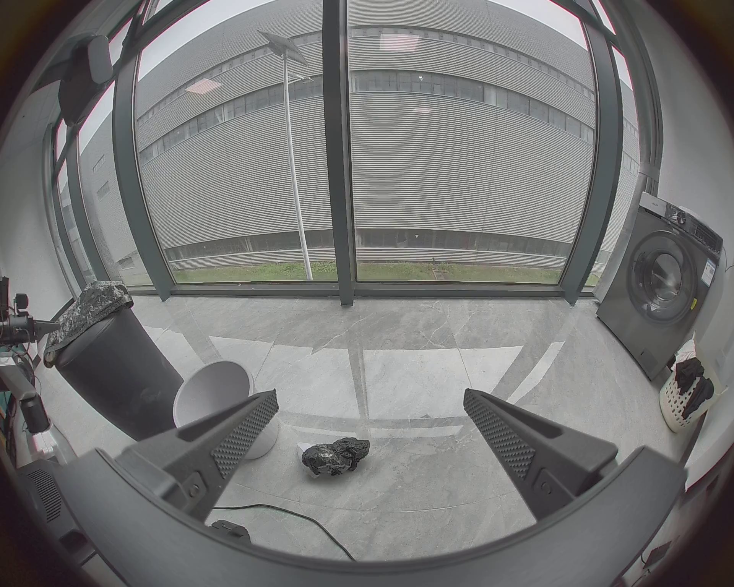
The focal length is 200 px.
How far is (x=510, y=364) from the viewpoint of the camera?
670 millimetres

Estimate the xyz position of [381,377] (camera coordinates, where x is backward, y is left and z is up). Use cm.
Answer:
(-67.7, -5.5, -29.9)

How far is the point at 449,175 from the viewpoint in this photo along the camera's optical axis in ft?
2.478

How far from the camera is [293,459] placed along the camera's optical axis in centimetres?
43.6

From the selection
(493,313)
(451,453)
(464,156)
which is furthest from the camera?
(493,313)

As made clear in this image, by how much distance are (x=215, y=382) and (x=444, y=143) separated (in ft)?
3.905

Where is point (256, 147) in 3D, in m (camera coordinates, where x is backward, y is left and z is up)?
(-0.706, 0.508, 0.677)

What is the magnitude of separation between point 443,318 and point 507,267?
52.8cm

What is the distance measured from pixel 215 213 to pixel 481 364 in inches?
59.04

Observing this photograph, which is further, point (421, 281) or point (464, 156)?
point (421, 281)

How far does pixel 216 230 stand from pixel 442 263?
51.18 inches

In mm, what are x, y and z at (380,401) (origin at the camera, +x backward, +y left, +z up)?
(-599, -47, -352)

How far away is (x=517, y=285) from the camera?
105.0cm

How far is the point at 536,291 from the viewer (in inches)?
39.65

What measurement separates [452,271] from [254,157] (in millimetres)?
1173

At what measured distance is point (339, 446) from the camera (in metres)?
0.423

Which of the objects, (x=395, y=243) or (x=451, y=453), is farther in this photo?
(x=395, y=243)

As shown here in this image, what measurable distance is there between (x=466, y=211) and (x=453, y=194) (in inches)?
4.35

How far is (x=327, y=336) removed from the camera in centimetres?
84.8

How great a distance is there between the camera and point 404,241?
956 mm

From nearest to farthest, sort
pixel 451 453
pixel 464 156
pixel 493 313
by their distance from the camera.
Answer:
pixel 451 453
pixel 464 156
pixel 493 313

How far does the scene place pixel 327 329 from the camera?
89.1 centimetres
